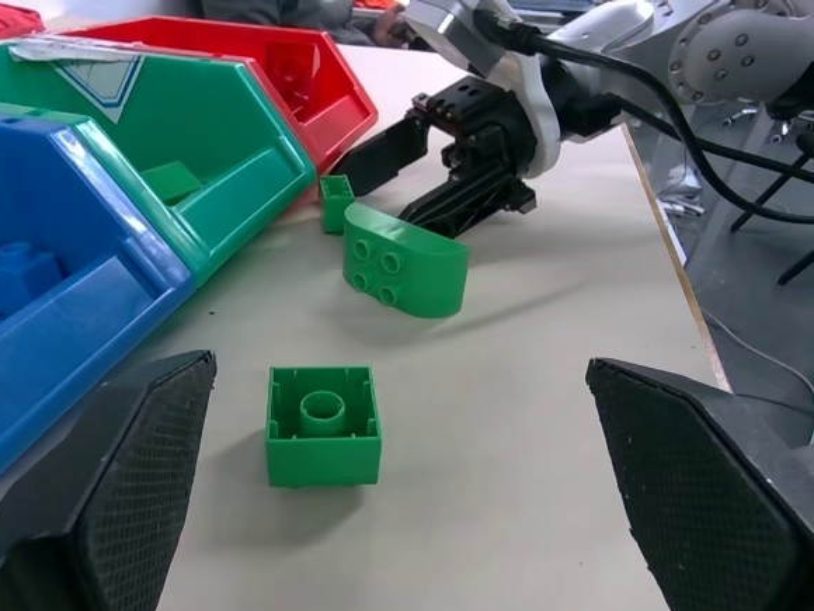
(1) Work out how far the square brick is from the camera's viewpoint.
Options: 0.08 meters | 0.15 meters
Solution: 0.15 meters
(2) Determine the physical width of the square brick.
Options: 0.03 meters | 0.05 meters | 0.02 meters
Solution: 0.03 meters
